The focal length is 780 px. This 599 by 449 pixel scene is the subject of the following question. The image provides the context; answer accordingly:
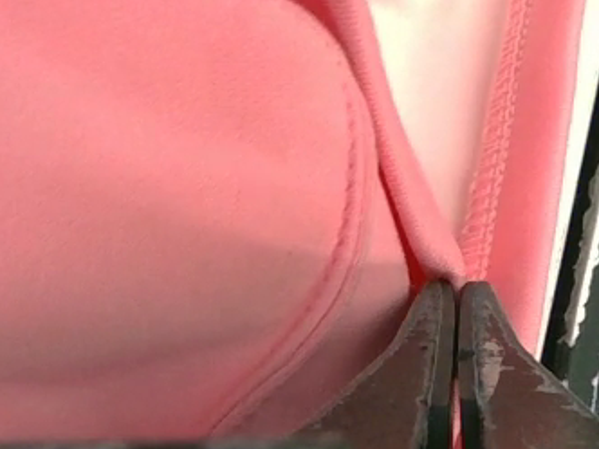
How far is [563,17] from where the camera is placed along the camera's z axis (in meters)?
0.174

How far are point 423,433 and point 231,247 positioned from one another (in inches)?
2.94

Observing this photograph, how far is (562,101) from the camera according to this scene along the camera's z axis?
170mm

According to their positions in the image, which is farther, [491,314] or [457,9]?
[457,9]

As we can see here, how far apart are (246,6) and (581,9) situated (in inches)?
3.13

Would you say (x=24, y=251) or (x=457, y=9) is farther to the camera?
(x=457, y=9)

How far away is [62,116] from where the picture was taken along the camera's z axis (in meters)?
0.148

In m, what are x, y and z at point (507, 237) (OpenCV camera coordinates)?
(0.045, 0.003, 0.165)

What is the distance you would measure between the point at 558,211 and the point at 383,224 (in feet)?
0.143

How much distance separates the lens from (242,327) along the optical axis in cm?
15.0

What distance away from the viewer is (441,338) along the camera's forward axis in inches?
4.41

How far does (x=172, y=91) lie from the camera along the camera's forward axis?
152 mm

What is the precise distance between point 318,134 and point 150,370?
0.174ft

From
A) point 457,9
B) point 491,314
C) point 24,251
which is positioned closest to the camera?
point 491,314

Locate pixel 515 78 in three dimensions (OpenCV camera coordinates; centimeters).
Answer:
(4.9, -3.4, 17.3)

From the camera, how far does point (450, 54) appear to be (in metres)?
0.174

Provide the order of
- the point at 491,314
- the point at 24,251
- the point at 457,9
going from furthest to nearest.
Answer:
the point at 457,9, the point at 24,251, the point at 491,314

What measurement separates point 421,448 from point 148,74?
0.323 ft

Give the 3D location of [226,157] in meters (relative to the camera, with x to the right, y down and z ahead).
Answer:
(-0.013, -0.012, 0.150)

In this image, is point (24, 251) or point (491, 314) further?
point (24, 251)

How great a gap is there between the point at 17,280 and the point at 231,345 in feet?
0.123

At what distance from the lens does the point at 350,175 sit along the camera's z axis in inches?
6.01

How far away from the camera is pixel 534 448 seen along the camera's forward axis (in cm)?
7.3
